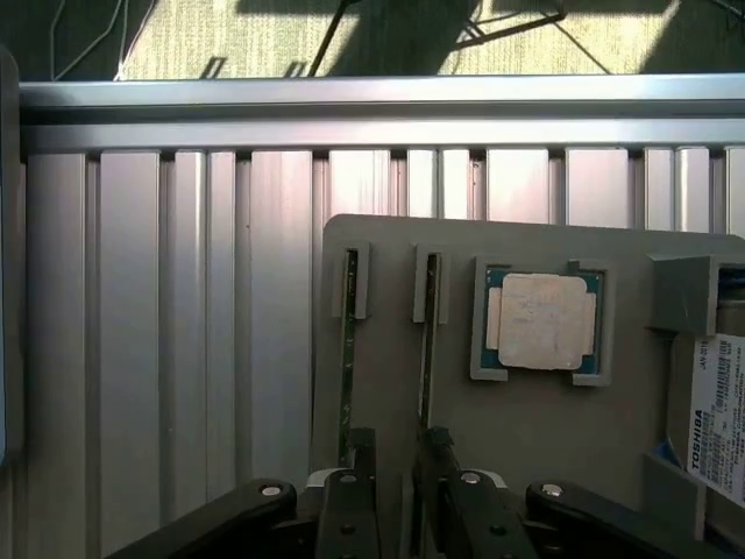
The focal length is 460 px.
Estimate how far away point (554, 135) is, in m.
0.230
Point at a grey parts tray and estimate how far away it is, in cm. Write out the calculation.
Location: (526, 425)
Edges: (315, 382), (665, 400)
Size in the image = √((665 - 315)² + (400 - 382)²) = 350 px
Physical size ≈ 17.0 cm
Depth = focal length · physical size / size in the image = 460 · 17.0 / 350 = 22.3 cm
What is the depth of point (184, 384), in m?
0.234
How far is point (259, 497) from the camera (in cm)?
9.2
